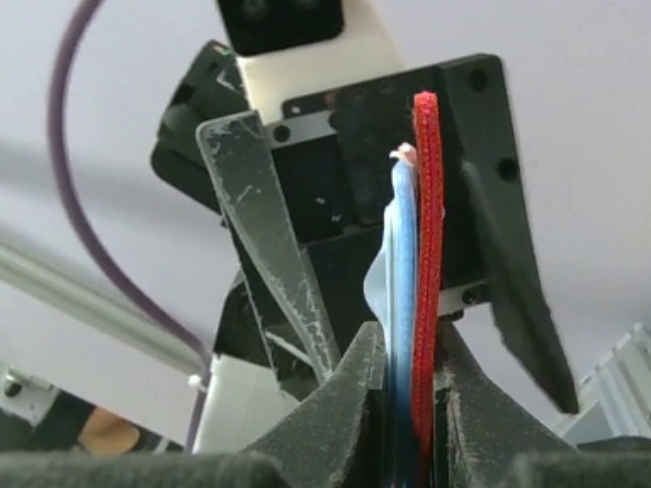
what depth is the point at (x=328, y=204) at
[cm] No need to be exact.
23cm

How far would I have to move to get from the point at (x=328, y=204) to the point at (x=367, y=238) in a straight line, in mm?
18mm

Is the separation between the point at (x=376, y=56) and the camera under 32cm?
yep

